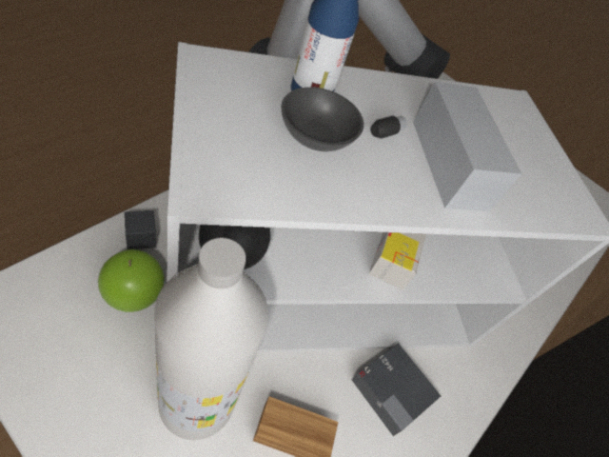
**Question:** how about the bowl at (x=321, y=119), is it farther than 91 cm from the camera
Write 1 for yes and 0 for no.
**Answer:** 0

**Question:** how about the plug at (x=388, y=127), is it farther than 20 cm from the camera
Write 1 for yes and 0 for no.
**Answer:** 1

**Question:** how about the box at (x=396, y=388), is it farther than 20 cm from the camera
Write 1 for yes and 0 for no.
**Answer:** 1

**Question:** how about the block at (x=464, y=148), is it farther than 80 cm from the camera
Write 1 for yes and 0 for no.
**Answer:** 0

**Question:** how about pixel (x=140, y=304), is it farther than 100 cm from the camera
Write 1 for yes and 0 for no.
**Answer:** 0

